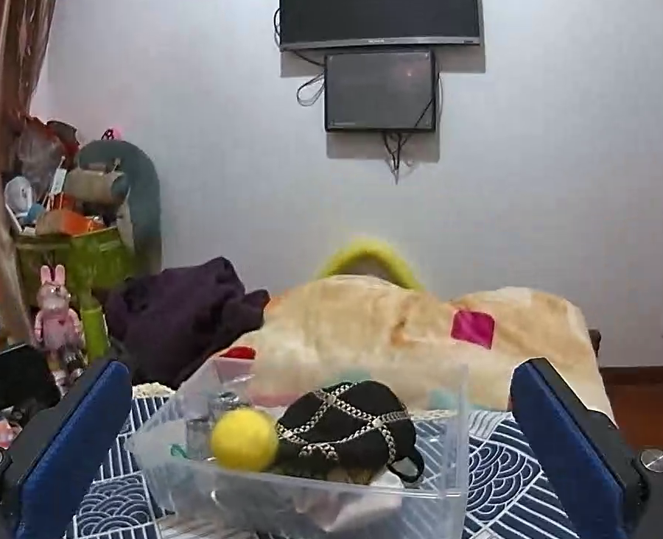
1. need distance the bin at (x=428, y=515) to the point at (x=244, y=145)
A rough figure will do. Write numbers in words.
One hundred sixty-six centimetres
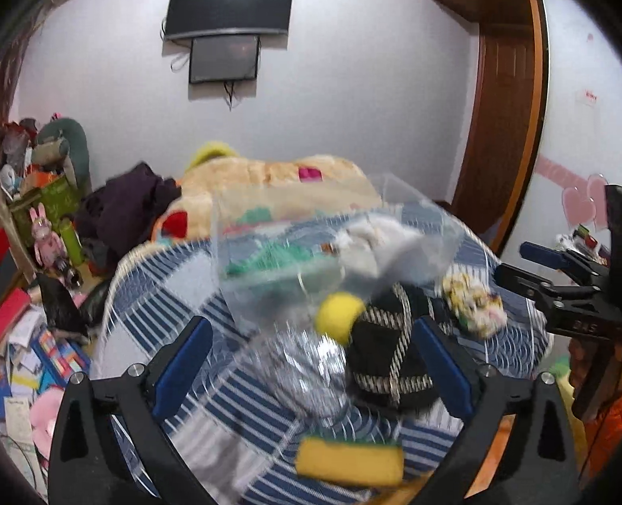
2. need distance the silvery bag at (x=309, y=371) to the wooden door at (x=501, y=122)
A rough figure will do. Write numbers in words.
Two hundred thirty-five centimetres
